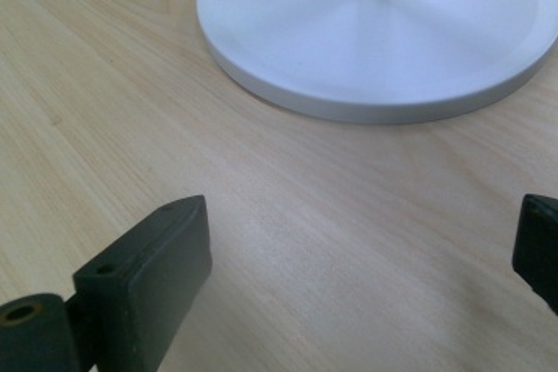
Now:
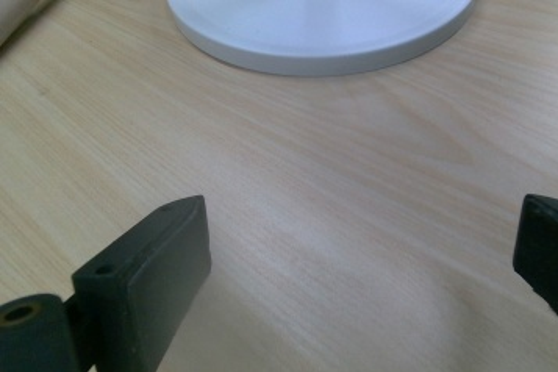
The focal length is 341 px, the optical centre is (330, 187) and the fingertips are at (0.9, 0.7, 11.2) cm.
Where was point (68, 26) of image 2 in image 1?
[88, 39]
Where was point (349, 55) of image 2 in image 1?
[406, 104]
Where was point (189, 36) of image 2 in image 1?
[221, 63]
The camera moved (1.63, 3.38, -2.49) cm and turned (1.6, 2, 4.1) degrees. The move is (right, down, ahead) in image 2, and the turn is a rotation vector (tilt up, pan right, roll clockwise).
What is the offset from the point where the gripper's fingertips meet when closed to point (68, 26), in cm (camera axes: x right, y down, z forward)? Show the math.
In image 1: (88, 39)
Lens distortion: small
Corrected for the turn = (88, 39) rotated by (-1.6, -2, -4.1) degrees = (63, 65)
Disparity in y = 65 - 26 = 39 px
Pixels from centre = 65 - 187 = -122 px
Depth = (focal length * move down - pixels from centre * move ahead) / disparity = (341 * 3.38 - (-122) * (-2.49)) / 39 = (1152.58 - 303.78) / 39 = 848.8 / 39 = 21.8 cm
Right of the camera ≈ -17.0 cm
Down from the camera ≈ -10.3 cm
From the fingertips = (right, down, depth) - fingertips = (-17.0, -10.3, 21.8) - (0.9, 0.7, 11.2) = (-17.9, -11.0, 10.6) cm
Between the fingers? no
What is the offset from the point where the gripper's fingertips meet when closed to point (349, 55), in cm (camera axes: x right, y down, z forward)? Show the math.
In image 1: (406, 104)
Lens distortion: small
Corrected for the turn = (406, 104) rotated by (-1.6, -2, -4.1) degrees = (387, 110)
Disparity in y = 110 - 55 = 55 px
Pixels from centre = 110 - 187 = -77 px
Depth = (focal length * move down - pixels from centre * move ahead) / disparity = (341 * 3.38 - (-77) * (-2.49)) / 55 = (1152.58 - 191.73) / 55 = 960.85 / 55 = 17.5 cm
Right of the camera = (x - centre x) * depth / focal length = (349 - 330) * 17.5 / 341 = 1.0 cm
Down from the camera = (y - centre y) * depth / focal length = (55 - 187) * 17.5 / 341 = -6.8 cm
From the fingertips = (right, down, depth) - fingertips = (1.0, -6.8, 17.5) - (0.9, 0.7, 11.2) = (0.1, -7.5, 6.3) cm
Between the fingers? no
